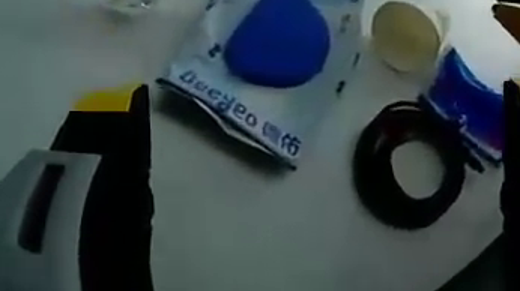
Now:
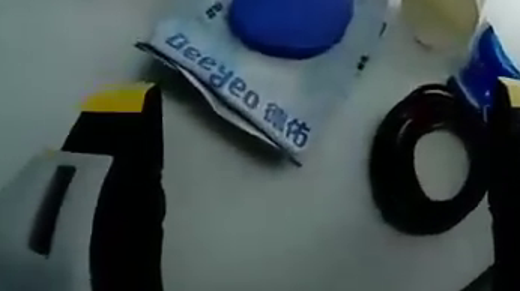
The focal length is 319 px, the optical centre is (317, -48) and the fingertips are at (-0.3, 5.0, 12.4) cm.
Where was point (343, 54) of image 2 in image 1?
[324, 81]
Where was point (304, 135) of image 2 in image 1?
[296, 146]
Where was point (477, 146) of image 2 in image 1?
[450, 151]
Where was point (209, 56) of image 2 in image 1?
[215, 87]
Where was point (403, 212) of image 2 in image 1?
[388, 209]
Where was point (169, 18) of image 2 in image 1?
[179, 59]
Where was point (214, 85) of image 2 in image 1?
[221, 109]
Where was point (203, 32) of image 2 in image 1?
[208, 69]
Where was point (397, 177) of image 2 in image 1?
[379, 181]
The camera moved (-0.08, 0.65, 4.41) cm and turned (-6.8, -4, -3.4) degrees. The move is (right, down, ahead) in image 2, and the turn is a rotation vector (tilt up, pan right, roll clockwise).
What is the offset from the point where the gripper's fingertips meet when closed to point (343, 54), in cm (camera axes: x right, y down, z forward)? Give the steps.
In image 1: (324, 81)
Lens distortion: too large to triangulate
Estimated depth ≈ 20.3 cm
Right of the camera ≈ 1.7 cm
Down from the camera ≈ 6.7 cm
From the fingertips = (right, down, depth) - fingertips = (1.7, 6.7, 20.3) - (-0.3, 5.0, 12.4) = (2.0, 1.7, 7.9) cm
Between the fingers? no
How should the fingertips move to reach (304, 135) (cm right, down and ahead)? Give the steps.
In image 1: (296, 146)
Lens distortion: too large to triangulate
Estimated depth ≈ 14.9 cm
Right of the camera ≈ -0.7 cm
Down from the camera ≈ 9.7 cm
From the fingertips = (right, down, depth) - fingertips = (-0.7, 9.7, 14.9) - (-0.3, 5.0, 12.4) = (-0.4, 4.7, 2.5) cm
Between the fingers? no
